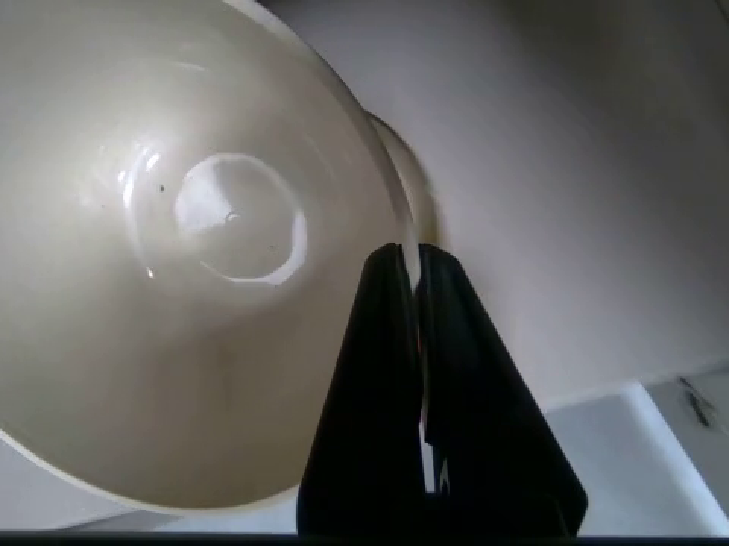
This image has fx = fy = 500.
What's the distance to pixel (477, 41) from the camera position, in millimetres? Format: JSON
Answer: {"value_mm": 206}
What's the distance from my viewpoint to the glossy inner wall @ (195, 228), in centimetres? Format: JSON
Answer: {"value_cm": 19.4}
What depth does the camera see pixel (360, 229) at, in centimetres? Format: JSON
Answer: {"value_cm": 16.4}
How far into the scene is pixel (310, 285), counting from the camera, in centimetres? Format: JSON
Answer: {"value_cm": 18.5}
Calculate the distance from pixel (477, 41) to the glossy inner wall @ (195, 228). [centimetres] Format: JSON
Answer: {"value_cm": 13.8}
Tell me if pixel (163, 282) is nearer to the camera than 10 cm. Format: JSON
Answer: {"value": false}
